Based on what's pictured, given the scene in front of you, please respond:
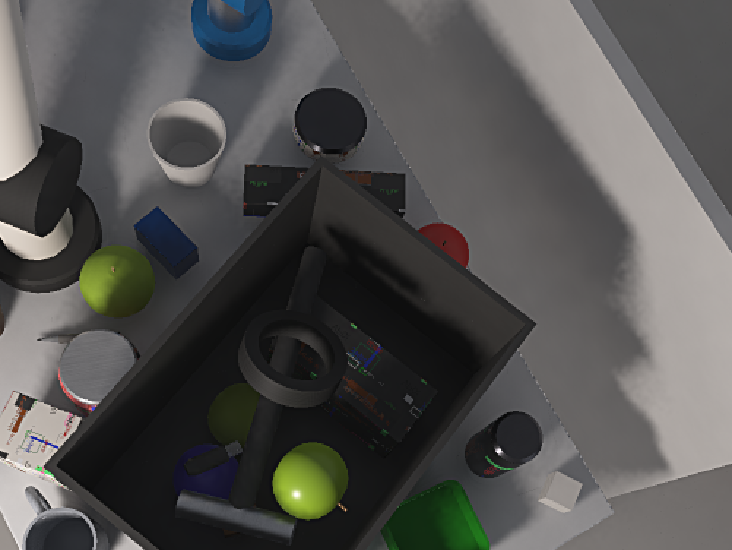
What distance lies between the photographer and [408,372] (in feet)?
3.458

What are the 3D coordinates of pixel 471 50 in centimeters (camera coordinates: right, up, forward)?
(12.3, 26.1, 121.0)

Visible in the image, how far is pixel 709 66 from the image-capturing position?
2131mm

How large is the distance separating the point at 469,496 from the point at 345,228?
1.073 feet

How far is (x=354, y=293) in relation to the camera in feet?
3.859

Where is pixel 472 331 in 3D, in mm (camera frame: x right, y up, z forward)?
(111, -59, 1063)

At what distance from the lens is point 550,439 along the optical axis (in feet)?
3.786

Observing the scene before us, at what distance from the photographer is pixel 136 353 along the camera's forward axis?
1019 millimetres

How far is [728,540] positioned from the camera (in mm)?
1829

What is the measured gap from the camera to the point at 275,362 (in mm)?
1009

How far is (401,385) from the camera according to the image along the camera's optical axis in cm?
104.8

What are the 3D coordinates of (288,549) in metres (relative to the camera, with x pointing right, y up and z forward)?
(-0.083, -0.292, 1.080)

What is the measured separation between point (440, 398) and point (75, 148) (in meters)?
0.474

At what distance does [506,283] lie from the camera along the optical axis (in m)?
1.429

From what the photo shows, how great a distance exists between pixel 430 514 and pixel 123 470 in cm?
33.4
